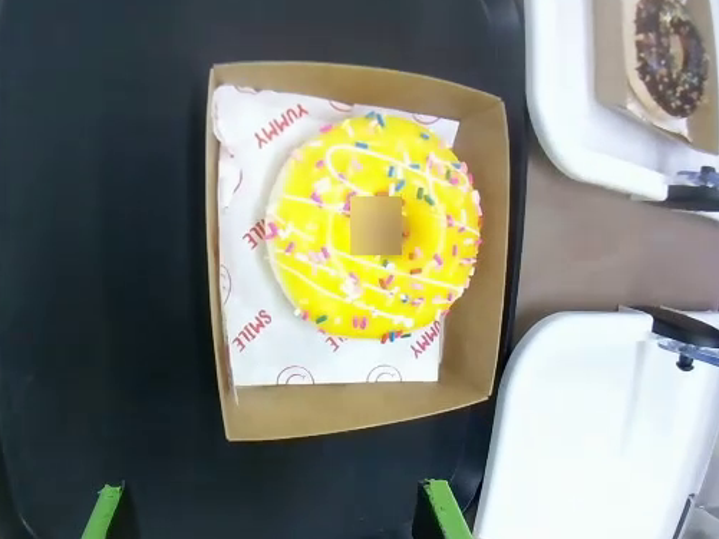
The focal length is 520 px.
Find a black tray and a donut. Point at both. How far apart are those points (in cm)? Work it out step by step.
Black tray: at (81, 264), depth ≈ 20.0 cm
Donut: at (372, 242), depth ≈ 20.0 cm
Offset across the image ≈ 12.0 cm
Depth offset = 20.0 − 20.0 = 0.0 cm
Total distance = √(offset across the image² + depth offset²) = √(12.0² + 0.0²) = 12.0 cm
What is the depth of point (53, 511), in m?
0.218
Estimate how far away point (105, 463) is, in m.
0.222
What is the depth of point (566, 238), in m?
0.280
